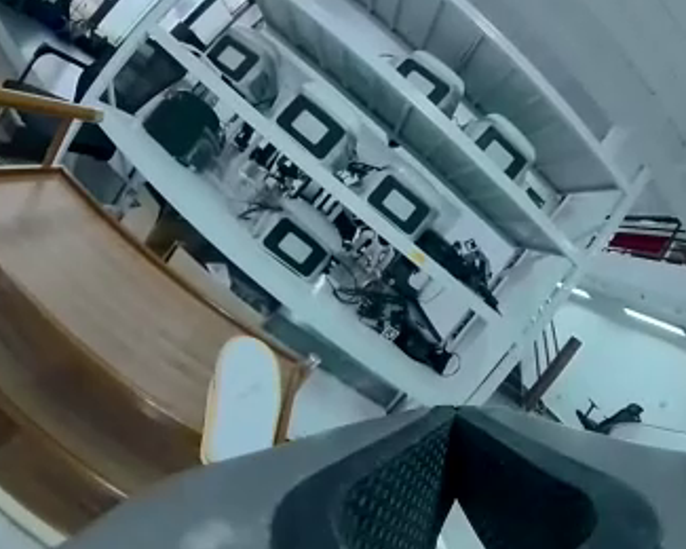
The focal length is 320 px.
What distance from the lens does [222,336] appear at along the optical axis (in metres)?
0.597

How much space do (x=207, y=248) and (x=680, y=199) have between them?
3.016 m

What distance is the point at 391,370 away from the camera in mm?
1208

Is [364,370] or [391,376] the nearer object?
[391,376]

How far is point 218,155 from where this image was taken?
1.527 metres

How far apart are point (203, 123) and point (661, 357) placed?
19.173ft

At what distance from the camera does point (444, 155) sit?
4.322 ft

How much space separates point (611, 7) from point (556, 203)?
1.310 meters

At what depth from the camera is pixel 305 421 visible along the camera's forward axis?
4.395ft

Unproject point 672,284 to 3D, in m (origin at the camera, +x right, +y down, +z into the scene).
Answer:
(4.250, 0.204, 2.763)

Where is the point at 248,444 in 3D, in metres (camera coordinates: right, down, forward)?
(-0.130, 0.215, 0.404)

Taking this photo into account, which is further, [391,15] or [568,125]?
[391,15]

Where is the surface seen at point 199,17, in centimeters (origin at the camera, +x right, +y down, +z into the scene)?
(-281.6, -430.8, 477.6)

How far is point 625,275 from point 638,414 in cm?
217.9

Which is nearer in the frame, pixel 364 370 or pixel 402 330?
pixel 402 330

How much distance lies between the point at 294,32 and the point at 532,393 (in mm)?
4910

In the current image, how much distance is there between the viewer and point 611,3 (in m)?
1.039

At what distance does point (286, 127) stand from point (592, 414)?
17.402 feet

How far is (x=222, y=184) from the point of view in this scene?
5.206ft

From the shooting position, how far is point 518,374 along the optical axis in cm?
450.8

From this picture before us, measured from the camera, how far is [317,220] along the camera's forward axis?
1312 millimetres
